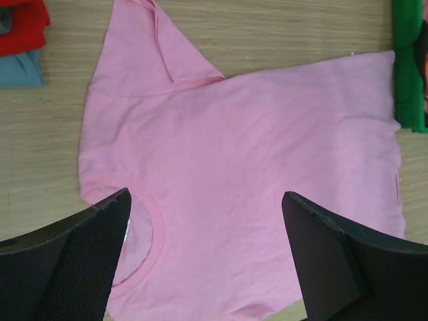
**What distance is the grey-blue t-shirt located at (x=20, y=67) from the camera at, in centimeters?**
32.2 centimeters

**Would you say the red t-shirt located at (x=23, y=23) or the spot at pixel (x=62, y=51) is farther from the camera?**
the spot at pixel (x=62, y=51)

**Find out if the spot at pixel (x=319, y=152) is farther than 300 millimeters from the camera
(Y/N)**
Y

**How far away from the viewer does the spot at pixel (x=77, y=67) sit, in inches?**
14.6 inches

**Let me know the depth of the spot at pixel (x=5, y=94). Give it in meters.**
0.344 meters

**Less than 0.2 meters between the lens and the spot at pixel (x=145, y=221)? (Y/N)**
N

